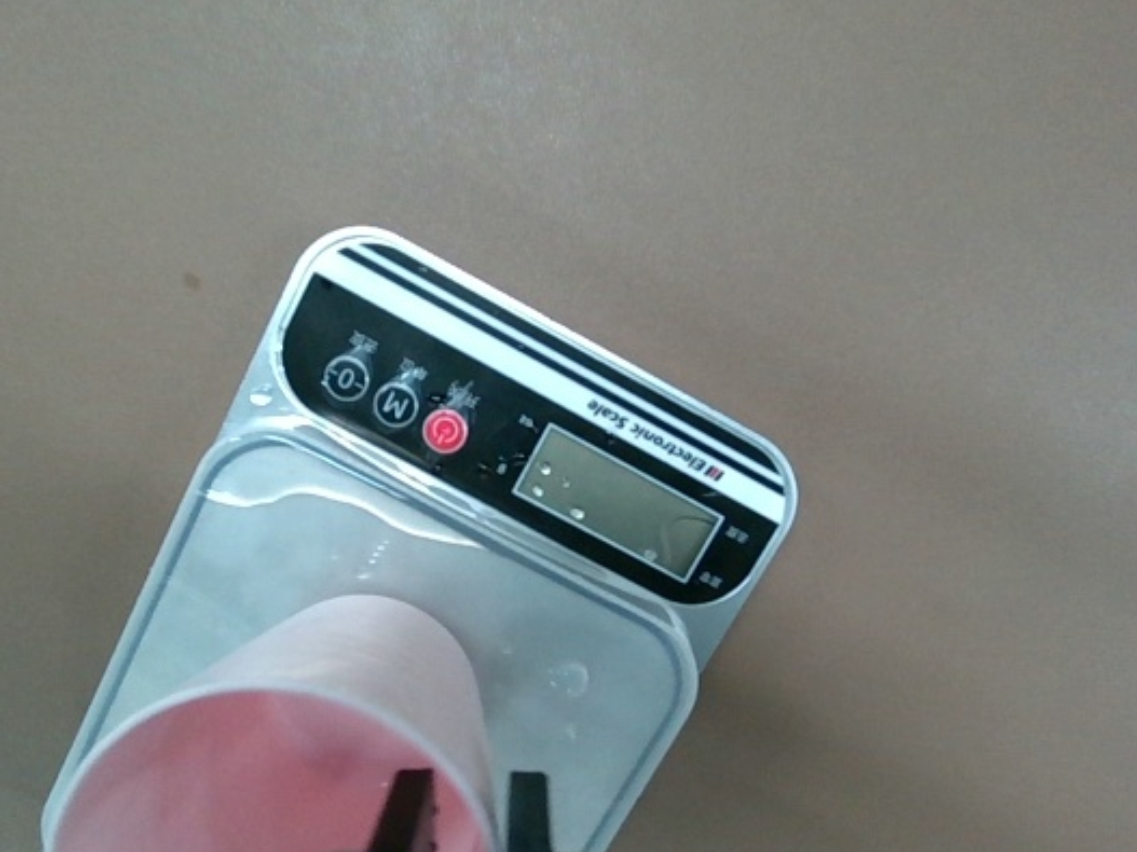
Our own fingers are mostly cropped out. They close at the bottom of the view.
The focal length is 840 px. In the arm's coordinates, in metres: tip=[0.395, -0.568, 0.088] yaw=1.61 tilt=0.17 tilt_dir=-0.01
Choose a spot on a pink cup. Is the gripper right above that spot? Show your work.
Pink cup: pixel (259, 768)
Going straight down, the gripper lands at: (481, 714)
Gap right in the picture ~ -0.057 m
Gap up in the picture ~ -0.016 m
Picture right, in the arm's axes = (cos(yaw), sin(yaw)) = (cos(1.61), sin(1.61)) = (-0.039, 0.999)
Picture up, in the arm's axes = (-sin(yaw), cos(yaw)) = (-0.999, -0.039)
Move = gap right * picture right + gap up * picture up = -0.057 * (-0.039, 0.999) + (-0.016) * (-0.999, -0.039) = (0.018, -0.056) m
New position = tip + move = (0.395, -0.568) + (0.018, -0.056) = (0.413, -0.624) m
Distance to move = sqrt(0.018**2 + (-0.056)**2) = 0.059 m
Lined up (within 0.02 m)? 0.059 >= 0.02, so no
